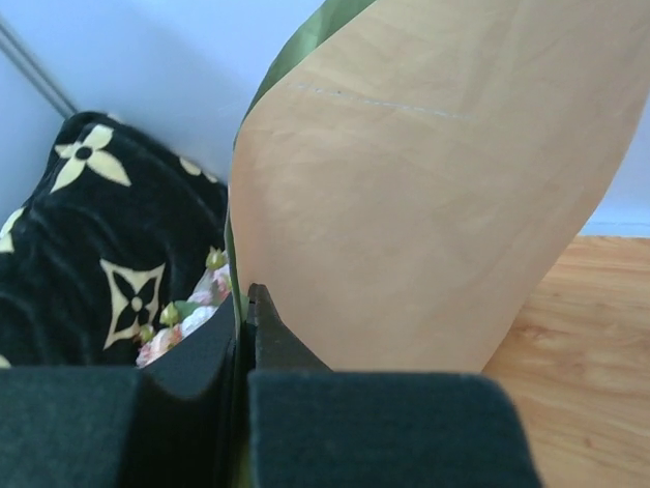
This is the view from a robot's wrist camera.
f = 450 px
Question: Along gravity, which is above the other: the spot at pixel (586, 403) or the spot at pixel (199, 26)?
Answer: It's the spot at pixel (199, 26).

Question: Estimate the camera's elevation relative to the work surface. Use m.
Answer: It's 0.547 meters up.

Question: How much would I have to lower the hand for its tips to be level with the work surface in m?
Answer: The drop is 0.439 meters.

